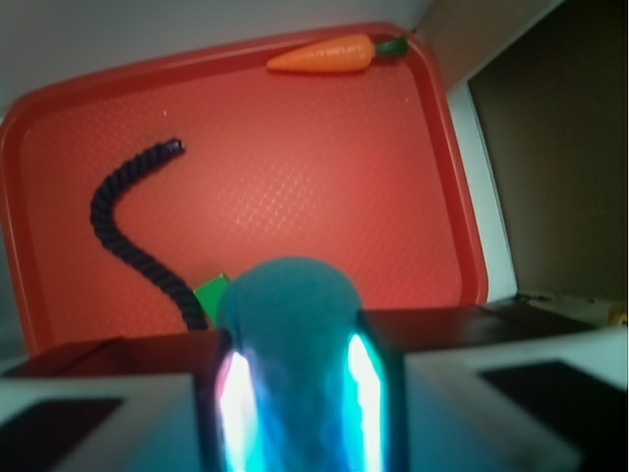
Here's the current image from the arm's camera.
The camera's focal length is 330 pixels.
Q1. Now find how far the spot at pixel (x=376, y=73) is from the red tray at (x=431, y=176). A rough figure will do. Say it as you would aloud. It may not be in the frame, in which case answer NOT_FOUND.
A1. one hundred ten millimetres

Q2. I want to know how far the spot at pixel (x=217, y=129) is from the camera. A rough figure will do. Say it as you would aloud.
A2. two hundred eighty-four millimetres

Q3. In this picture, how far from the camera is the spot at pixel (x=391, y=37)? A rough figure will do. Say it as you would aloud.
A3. two hundred eighty-seven millimetres

